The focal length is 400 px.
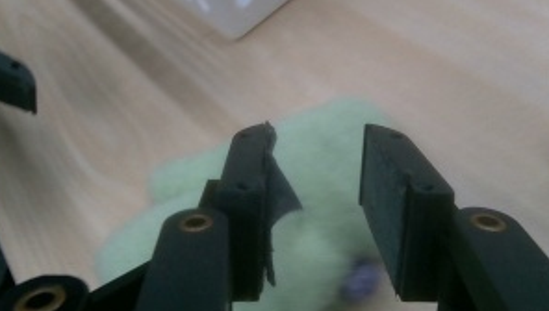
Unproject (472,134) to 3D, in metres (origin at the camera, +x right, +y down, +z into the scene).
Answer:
(0.075, -0.008, 0.151)

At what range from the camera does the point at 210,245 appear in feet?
0.205

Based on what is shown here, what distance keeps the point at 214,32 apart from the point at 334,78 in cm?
7.4

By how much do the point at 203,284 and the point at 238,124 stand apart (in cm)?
12.9

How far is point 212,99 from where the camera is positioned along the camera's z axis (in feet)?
0.621

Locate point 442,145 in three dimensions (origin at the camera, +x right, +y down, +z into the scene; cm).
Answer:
(6.4, -0.4, 15.2)

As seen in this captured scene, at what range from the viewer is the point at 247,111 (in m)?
0.181

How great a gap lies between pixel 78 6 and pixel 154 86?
10.1cm

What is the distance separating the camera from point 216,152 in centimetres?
16.9

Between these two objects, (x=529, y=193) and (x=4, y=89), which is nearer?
(x=529, y=193)

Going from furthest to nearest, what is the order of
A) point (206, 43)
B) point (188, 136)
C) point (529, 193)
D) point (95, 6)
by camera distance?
point (95, 6)
point (206, 43)
point (188, 136)
point (529, 193)

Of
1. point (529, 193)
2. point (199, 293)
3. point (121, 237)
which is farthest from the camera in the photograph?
point (121, 237)

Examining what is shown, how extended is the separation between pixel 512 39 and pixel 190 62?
0.149 metres

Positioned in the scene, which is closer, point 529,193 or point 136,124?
point 529,193

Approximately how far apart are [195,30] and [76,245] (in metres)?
0.121

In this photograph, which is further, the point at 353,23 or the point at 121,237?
the point at 353,23

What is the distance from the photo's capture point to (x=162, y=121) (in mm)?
190

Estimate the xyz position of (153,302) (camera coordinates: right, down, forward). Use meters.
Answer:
(-0.015, 0.018, 0.052)

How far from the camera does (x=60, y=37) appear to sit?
24.1 centimetres

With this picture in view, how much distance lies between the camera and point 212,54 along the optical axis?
8.01 inches

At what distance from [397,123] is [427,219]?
96mm

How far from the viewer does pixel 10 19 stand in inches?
10.39

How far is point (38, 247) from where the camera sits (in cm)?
17.4
